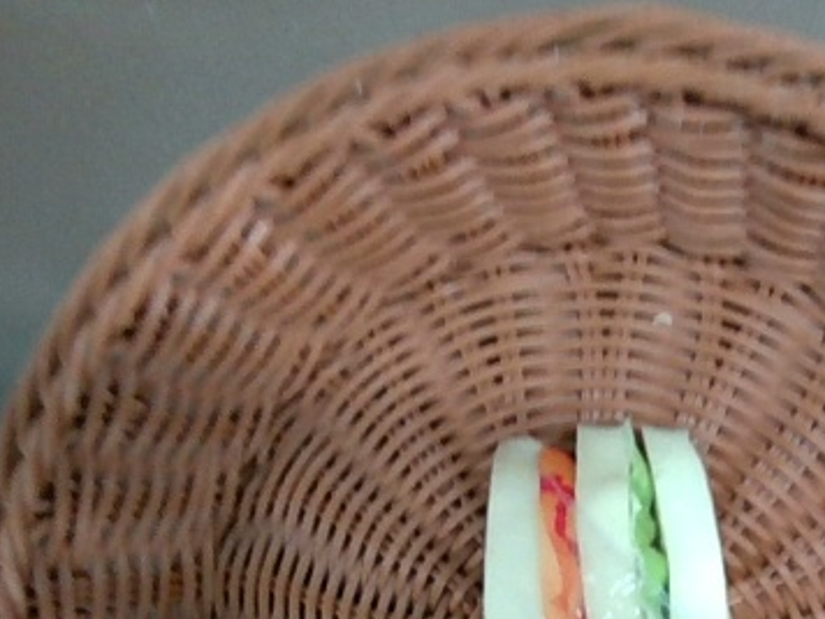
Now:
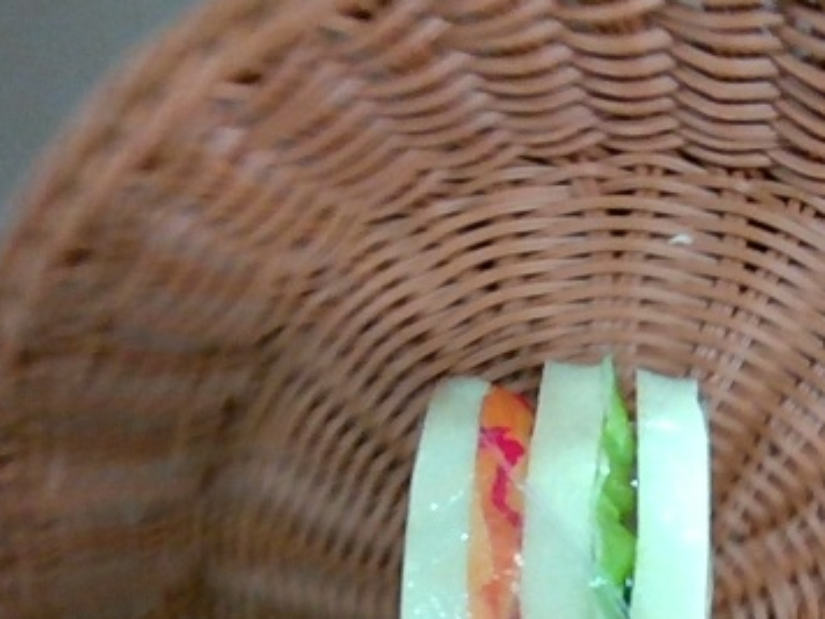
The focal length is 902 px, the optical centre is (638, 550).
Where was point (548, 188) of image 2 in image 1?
[544, 273]
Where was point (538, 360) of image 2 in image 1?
[536, 424]
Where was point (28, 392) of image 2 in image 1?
[75, 454]
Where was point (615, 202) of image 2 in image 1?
[604, 285]
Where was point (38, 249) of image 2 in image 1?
[95, 327]
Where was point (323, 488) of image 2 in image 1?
[334, 539]
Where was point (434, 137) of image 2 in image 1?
[444, 230]
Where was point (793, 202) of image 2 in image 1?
[763, 287]
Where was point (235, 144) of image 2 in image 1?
[268, 237]
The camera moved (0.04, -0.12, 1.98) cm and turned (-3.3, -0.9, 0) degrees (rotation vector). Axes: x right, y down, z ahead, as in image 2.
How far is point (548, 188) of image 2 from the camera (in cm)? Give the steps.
Match in image 1: (544, 273)
Lens distortion: small
Corrected for the turn = (544, 273) rotated by (3.3, 0.9, 0) degrees = (557, 216)
Parallax in y = 216 - 188 = 28 px
Pixels from centre = 216 - 550 = -334 px
Depth = (focal length × move down - pixels from centre × move ahead) / parallax = (902 × (-0.12) - (-334) × 1.98) / 28 = (-108.24 - (-661.32)) / 28 = 553.08 / 28 = 19.8 cm
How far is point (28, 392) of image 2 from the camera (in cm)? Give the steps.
Match in image 1: (75, 454)
Lens distortion: small
Corrected for the turn = (75, 454) rotated by (3.3, 0.9, 0) degrees = (90, 402)
Parallax in x = 90 - 28 = 62 px
Pixels from centre = 90 - 638 = -548 px
Depth = (focal length × move right - pixels from centre × move ahead) / parallax = (902 × 0.04 - (-548) × 1.98) / 62 = (36.08 - (-1085.04)) / 62 = 1121.12 / 62 = 18.1 cm
